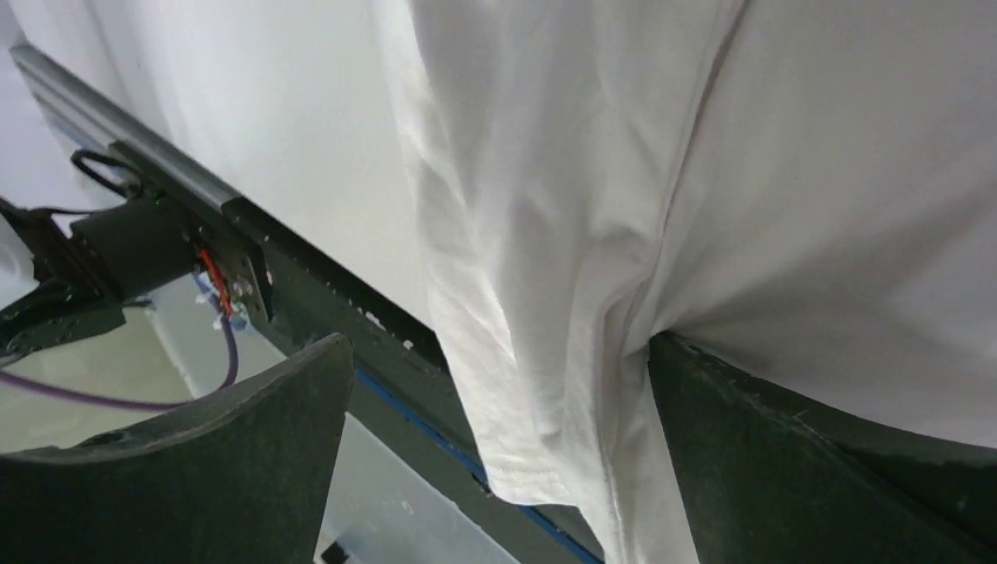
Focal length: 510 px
I'm aiming for the white cloth at (701,165): left or right from here?
[A] left [B] right
[B] right
By how much should the gripper move forward to bring its tips level with the white cloth at (701,165)? (in millimetres)
14 millimeters
